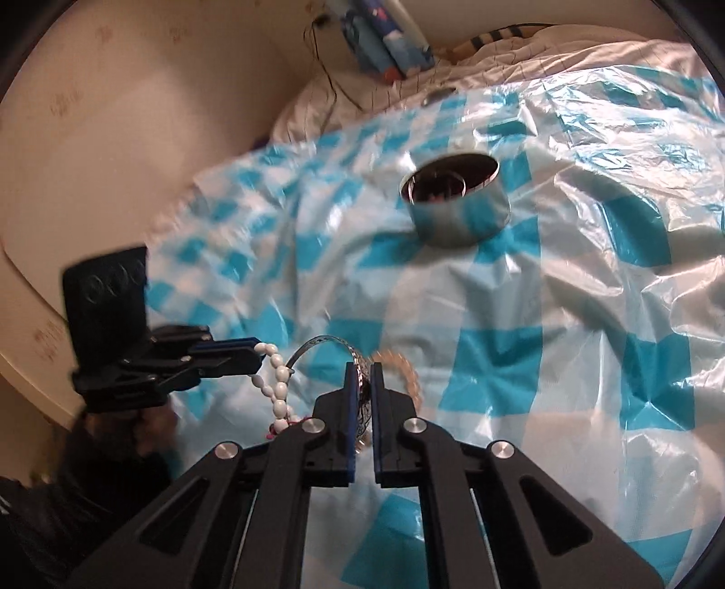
Q: I'm checking: the point at (x=242, y=346) further than 30cm from the camera?
A: No.
Q: Please give distance of the point at (x=161, y=318) from the point at (x=181, y=234). Give it in cm. Roughly is fine.
A: 20cm.
Q: Work out how far the point at (x=295, y=433) is from the point at (x=373, y=492). Give it in cm. Roughly is fine.
A: 8cm.
Q: Tell me the distance between the camera and the point at (x=295, y=433). Give it in cm. Roughly is fine.
A: 7cm.
